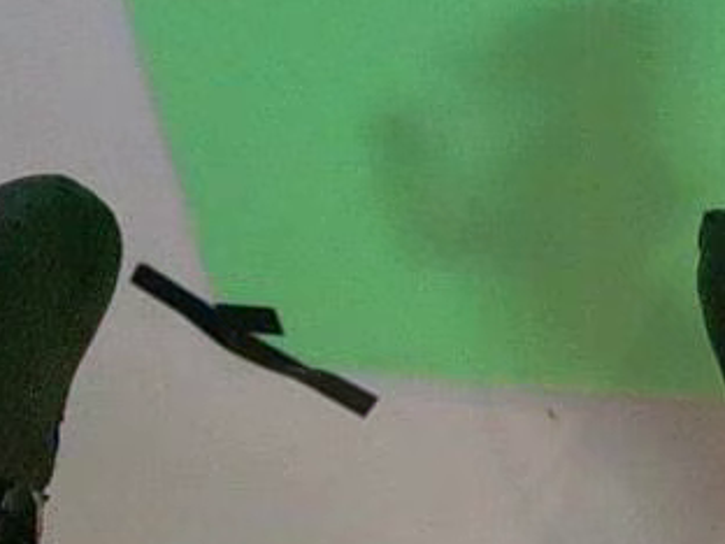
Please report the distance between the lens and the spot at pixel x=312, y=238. 0.377 m
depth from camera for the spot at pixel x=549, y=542 0.473 m
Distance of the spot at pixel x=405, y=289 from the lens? 0.384 m
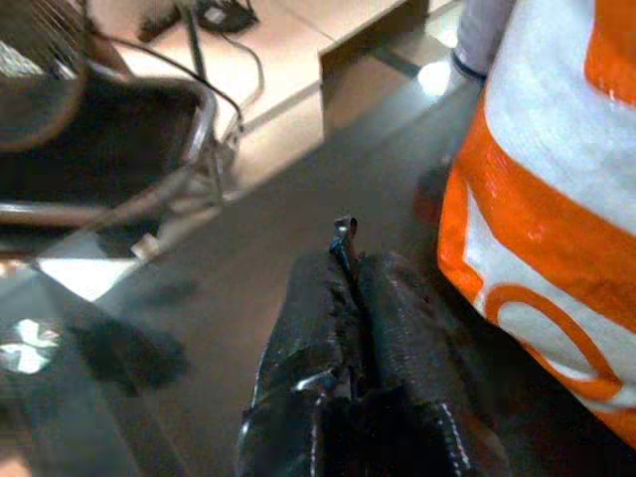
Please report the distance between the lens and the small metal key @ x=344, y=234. 0.095 m
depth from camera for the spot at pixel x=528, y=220 0.147 m
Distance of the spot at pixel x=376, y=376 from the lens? 0.062 m
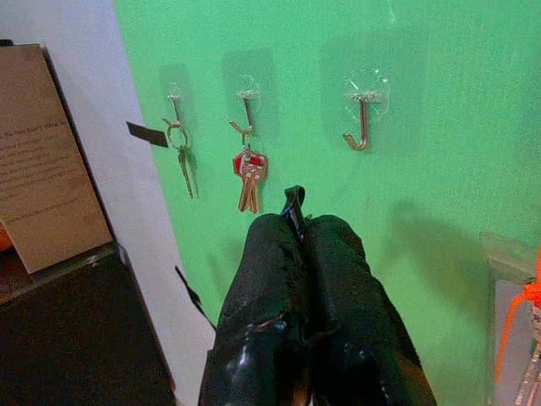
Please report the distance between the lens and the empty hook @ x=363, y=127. 0.165 m
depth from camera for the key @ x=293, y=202 0.102 m
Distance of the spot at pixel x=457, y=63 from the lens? 0.126 m
